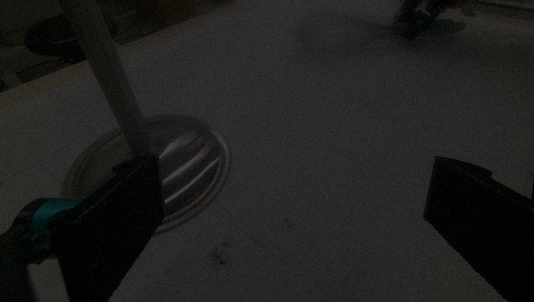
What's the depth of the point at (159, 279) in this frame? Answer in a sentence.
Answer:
From the viewpoint of this photo, the point at (159, 279) is 183mm away.
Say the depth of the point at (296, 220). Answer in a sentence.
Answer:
The point at (296, 220) lies at roughly 214mm from the camera.
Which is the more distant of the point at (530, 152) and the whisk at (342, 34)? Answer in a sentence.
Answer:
Between the point at (530, 152) and the whisk at (342, 34), the one lying at greater depth is the whisk at (342, 34).
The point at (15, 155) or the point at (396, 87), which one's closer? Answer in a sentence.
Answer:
Of the point at (15, 155) and the point at (396, 87), the one nearer the lens is the point at (15, 155).
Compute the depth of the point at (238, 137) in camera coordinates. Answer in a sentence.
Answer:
The depth of the point at (238, 137) is 281mm.
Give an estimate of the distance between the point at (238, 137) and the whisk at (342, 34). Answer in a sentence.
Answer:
The distance of the point at (238, 137) from the whisk at (342, 34) is about 301mm.
